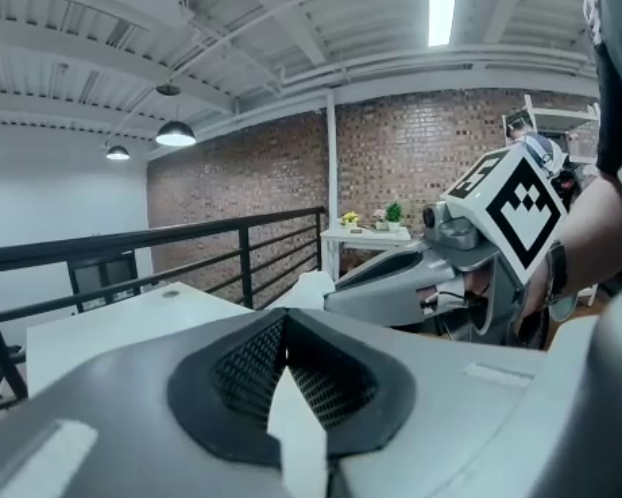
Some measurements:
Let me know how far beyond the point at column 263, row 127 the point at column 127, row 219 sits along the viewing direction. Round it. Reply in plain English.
Close to 1.5 m.
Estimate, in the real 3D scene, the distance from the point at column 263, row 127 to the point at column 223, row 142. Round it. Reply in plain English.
Straight line: 1.0 m.
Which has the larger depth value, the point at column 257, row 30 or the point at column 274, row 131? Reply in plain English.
Probably the point at column 274, row 131.
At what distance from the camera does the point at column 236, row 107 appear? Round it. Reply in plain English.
Looks like 2.9 m.
